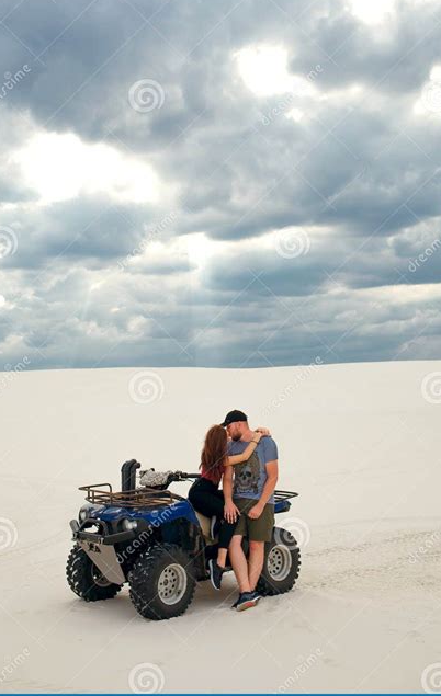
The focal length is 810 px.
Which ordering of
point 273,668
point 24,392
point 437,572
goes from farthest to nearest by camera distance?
point 24,392, point 437,572, point 273,668

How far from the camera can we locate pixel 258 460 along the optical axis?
751cm

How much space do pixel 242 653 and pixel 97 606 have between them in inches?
78.1

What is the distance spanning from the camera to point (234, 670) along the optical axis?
19.8 feet

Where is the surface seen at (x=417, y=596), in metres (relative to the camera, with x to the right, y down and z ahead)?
(1.91, 2.41, 7.92)

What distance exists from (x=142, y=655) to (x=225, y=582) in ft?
7.50

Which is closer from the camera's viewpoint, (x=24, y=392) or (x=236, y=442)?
(x=236, y=442)

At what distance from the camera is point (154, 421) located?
2124cm

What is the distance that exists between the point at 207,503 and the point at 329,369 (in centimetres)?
2452

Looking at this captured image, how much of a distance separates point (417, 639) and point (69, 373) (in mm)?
26654

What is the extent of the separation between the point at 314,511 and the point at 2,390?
1740 centimetres

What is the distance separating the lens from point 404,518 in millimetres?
11964

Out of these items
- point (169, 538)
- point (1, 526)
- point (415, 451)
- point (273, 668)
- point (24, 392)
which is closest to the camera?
point (273, 668)

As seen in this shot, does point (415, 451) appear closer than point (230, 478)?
No

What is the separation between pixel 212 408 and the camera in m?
23.4

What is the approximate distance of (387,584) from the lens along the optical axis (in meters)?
8.41

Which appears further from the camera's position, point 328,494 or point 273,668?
point 328,494

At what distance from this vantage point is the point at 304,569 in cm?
918

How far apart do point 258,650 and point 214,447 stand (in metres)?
1.75

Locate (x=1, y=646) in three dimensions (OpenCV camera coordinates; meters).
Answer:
(-1.82, 2.49, 6.82)

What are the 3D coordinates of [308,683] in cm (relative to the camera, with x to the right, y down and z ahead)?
(62, 237, 579)

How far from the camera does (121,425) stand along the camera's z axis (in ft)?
68.6

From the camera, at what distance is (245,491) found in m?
7.53
